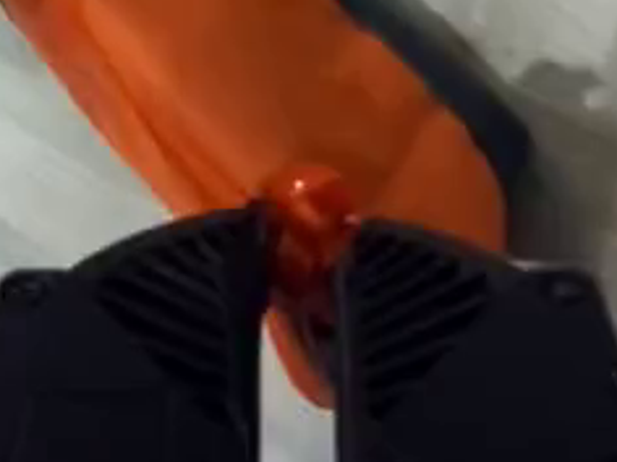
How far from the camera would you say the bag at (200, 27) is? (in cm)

21.7 centimetres

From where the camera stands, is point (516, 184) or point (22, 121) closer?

point (516, 184)

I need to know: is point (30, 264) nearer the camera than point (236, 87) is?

no

